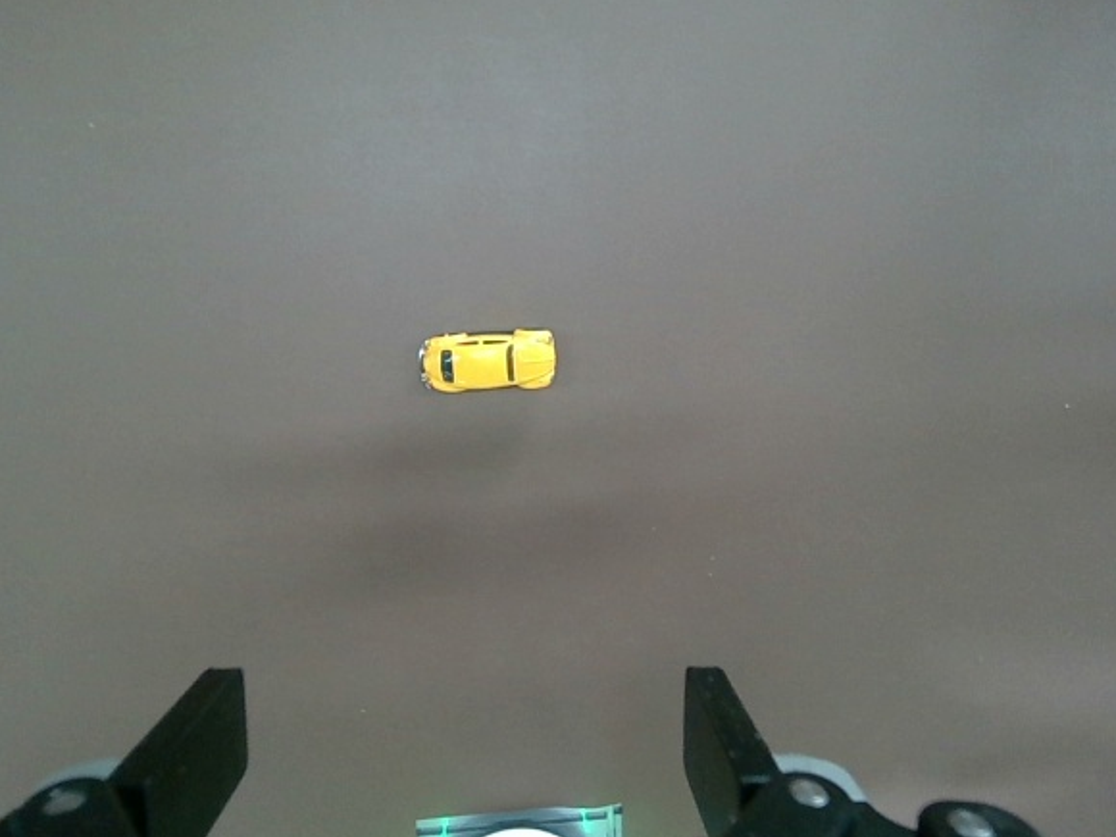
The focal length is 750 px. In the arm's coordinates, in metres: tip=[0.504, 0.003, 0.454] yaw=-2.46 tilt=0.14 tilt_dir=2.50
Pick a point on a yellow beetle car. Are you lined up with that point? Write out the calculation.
Yellow beetle car: pixel (462, 360)
Where the gripper would land: (480, 354)
Offset right in the picture ≈ -0.014 m
Offset up in the picture ≈ -0.004 m
Picture right, in the arm's axes = (cos(yaw), sin(yaw)) = (cos(-2.46), sin(-2.46)) = (-0.777, -0.630)
Picture up, in the arm's axes = (-sin(yaw), cos(yaw)) = (0.630, -0.777)
Move = offset right · picture right + offset up · picture up = -0.014 · (-0.777, -0.630) + (-0.004) · (0.630, -0.777) = (0.008, 0.012) m
Target = tip + move = (0.504, 0.003) + (0.008, 0.012) = (0.512, 0.015) m
Length of the move = √(0.008² + 0.012²) = 0.014 m
Lined up (within 0.02 m)? 0.014 < 0.02, so yes
